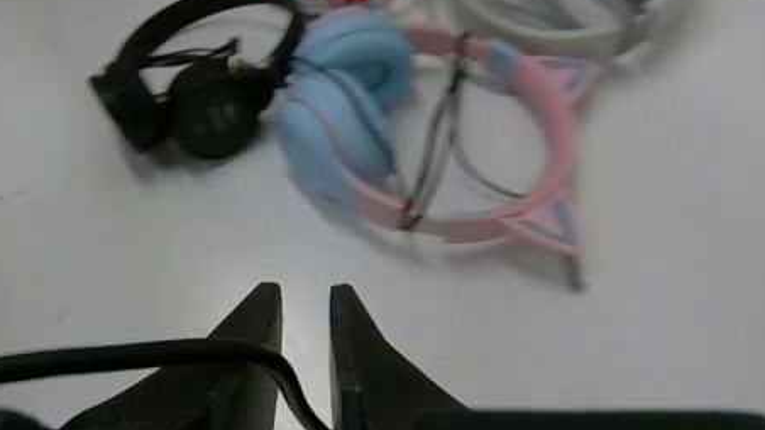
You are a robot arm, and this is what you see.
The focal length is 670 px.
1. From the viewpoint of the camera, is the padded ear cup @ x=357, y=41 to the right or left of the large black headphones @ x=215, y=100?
right
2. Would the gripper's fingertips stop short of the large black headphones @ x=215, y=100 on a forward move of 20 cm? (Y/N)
Y
